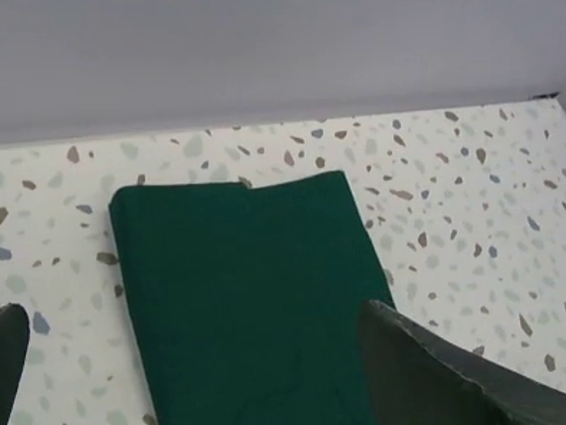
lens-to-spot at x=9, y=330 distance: 12.6 cm
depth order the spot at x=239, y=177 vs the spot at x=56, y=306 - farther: the spot at x=239, y=177
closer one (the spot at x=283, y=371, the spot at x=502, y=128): the spot at x=283, y=371
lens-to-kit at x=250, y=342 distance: 51.5 cm
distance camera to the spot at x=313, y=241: 59.9 cm
